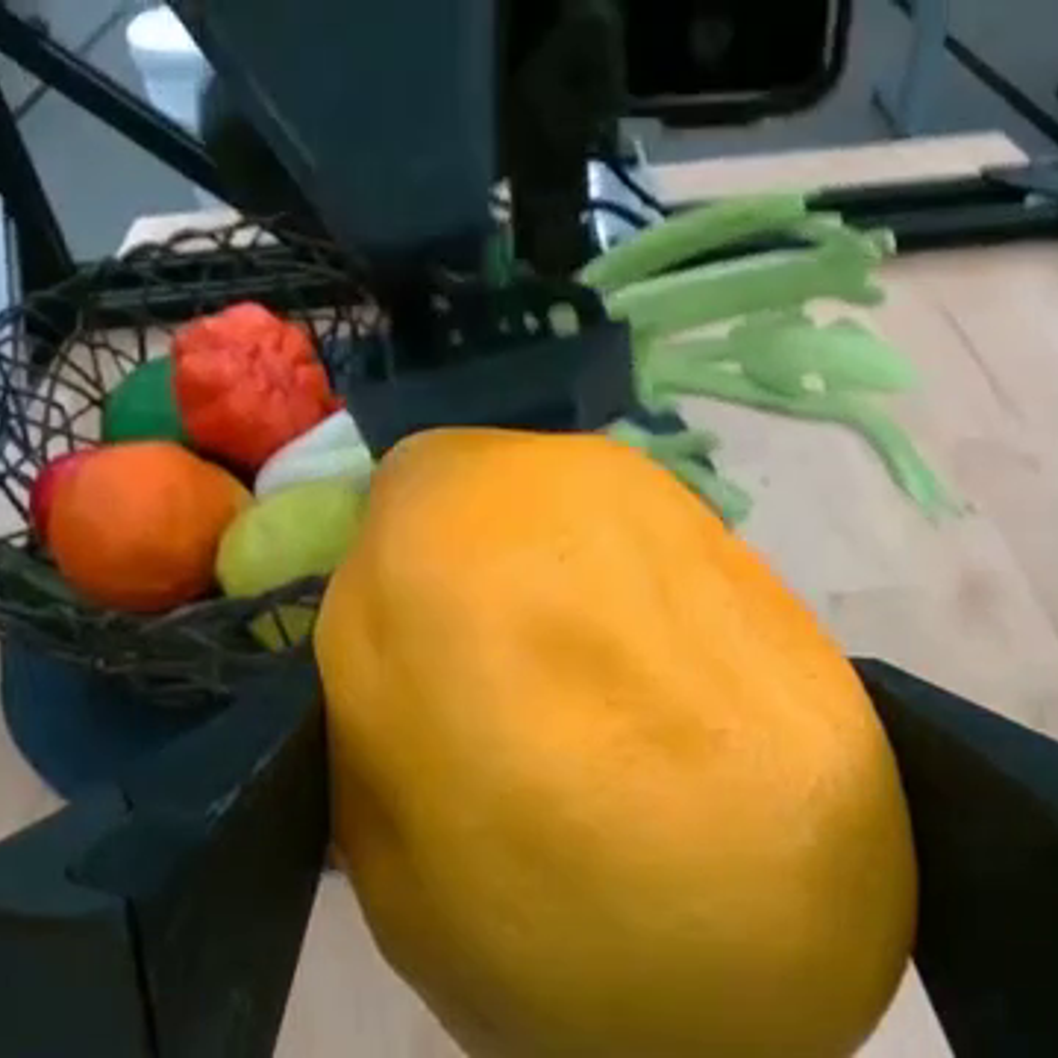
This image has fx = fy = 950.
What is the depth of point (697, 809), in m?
0.076
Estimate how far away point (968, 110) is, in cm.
281.9
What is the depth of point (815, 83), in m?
0.178
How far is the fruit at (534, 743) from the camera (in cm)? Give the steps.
Real size ≈ 5.2 cm
Endpoints: (333, 743), (886, 743)
Apparent size = 886 - 333 = 553 px
Distance from the camera = focal length · real size / apparent size = 950 · 5.2 / 553 = 8.9 cm
